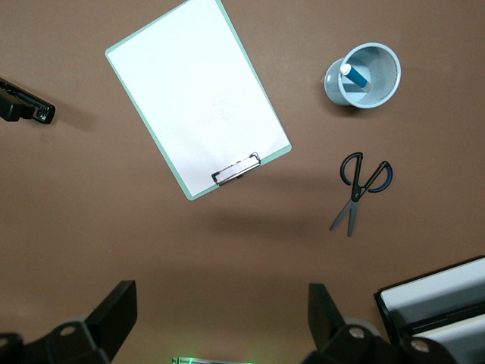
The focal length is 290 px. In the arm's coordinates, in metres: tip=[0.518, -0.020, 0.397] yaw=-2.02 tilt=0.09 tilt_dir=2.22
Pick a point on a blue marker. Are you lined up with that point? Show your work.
Blue marker: pixel (355, 76)
Going straight down, the gripper lands at: (244, 174)
Offset right in the image: about 0.170 m
Offset up in the image: about 0.162 m
Image right, in the arm's axes = (cos(yaw), sin(yaw)) = (cos(-2.02), sin(-2.02)) = (-0.434, -0.901)
Image up, in the arm's axes = (-sin(yaw), cos(yaw)) = (0.901, -0.434)
Move = offset right * image right + offset up * image up = 0.170 * (-0.434, -0.901) + 0.162 * (0.901, -0.434) = (0.072, -0.223) m
Target = tip + move = (0.518, -0.020) + (0.072, -0.223) = (0.590, -0.243) m
Distance to move = sqrt(0.072^2 + (-0.223)^2) = 0.234 m
Lined up (within 0.02 m)? 0.234 >= 0.02, so no
